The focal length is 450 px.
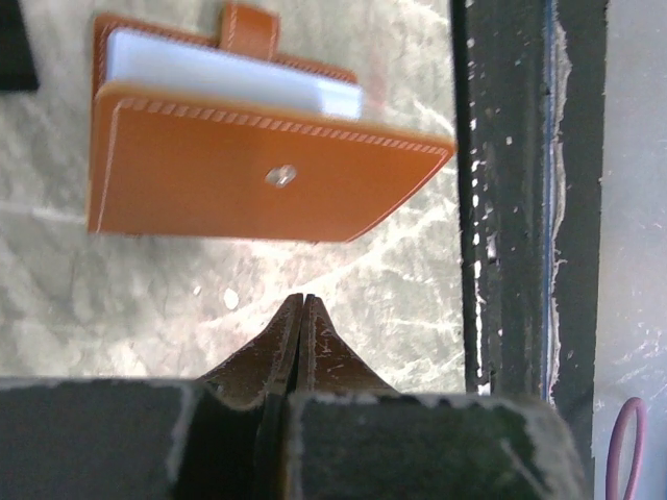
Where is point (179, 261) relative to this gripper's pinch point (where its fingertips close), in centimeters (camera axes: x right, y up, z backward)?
(-5.3, 1.3, -3.2)

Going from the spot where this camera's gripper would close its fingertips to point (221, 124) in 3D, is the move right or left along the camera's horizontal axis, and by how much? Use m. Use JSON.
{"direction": "left", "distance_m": 0.018}

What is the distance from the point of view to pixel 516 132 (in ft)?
0.857

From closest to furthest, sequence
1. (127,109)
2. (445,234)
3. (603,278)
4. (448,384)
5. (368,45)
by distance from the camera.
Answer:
(127,109) → (368,45) → (445,234) → (448,384) → (603,278)

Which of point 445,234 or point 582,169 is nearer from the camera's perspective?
point 445,234

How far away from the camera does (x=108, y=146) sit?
10.8cm

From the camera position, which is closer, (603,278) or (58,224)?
(58,224)

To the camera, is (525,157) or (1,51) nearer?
(1,51)

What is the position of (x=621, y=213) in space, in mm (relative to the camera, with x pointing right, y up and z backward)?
(207, 27, -325)

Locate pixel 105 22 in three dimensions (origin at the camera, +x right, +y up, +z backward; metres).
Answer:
(-0.079, 0.079, -0.154)

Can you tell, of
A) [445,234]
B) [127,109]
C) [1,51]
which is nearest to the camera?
[127,109]

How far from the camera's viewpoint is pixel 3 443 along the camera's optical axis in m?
0.030

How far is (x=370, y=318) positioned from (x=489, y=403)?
20.3 cm

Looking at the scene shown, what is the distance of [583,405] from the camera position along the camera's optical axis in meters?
0.344

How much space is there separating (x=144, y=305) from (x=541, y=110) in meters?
0.240

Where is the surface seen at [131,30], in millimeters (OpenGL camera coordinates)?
(-72, 78, -158)

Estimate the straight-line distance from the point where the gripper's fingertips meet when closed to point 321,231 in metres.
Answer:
0.042

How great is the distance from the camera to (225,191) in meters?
0.137

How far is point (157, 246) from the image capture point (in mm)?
176

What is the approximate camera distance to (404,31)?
8.44 inches

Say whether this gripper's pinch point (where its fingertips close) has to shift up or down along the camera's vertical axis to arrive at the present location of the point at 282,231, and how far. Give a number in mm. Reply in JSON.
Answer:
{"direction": "up", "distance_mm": 25}

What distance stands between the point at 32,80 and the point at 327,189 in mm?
104

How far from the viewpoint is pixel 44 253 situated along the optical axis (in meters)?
0.157

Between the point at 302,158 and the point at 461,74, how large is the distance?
146 millimetres

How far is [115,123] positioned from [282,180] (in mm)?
51

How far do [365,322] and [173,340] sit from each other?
0.315 ft

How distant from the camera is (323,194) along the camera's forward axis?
0.495 ft
